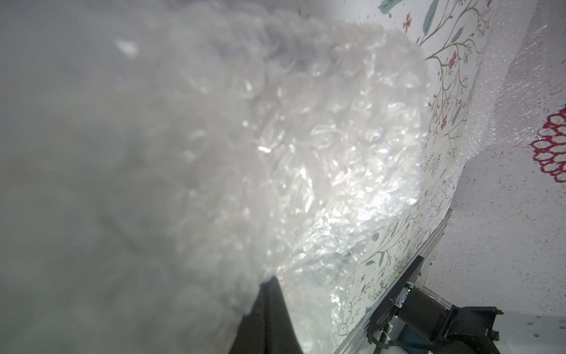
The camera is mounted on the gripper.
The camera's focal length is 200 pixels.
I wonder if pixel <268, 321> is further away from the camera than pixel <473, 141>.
No.
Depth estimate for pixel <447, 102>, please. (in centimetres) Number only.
24.7
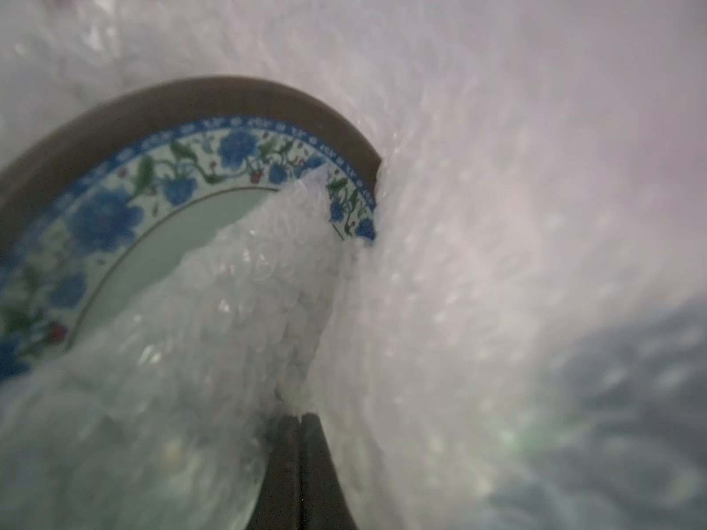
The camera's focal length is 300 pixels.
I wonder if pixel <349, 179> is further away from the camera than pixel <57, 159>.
Yes.
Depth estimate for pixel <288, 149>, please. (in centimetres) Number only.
9.4
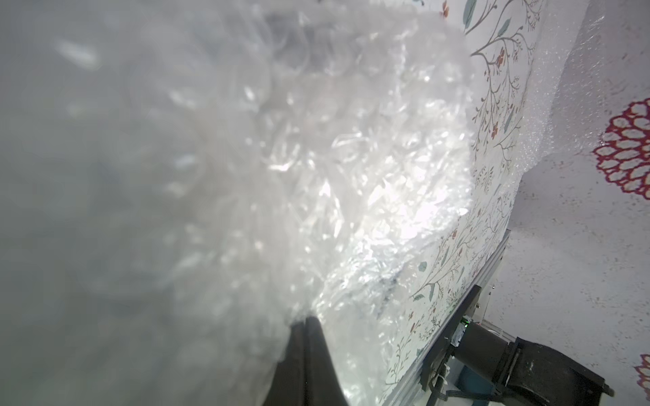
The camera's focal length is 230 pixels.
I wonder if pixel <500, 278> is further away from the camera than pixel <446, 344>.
Yes.
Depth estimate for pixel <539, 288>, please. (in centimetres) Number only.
55.7
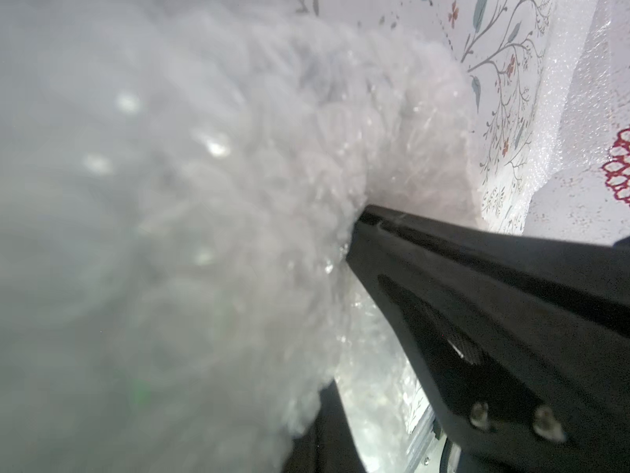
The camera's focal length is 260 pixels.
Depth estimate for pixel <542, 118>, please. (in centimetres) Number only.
32.3
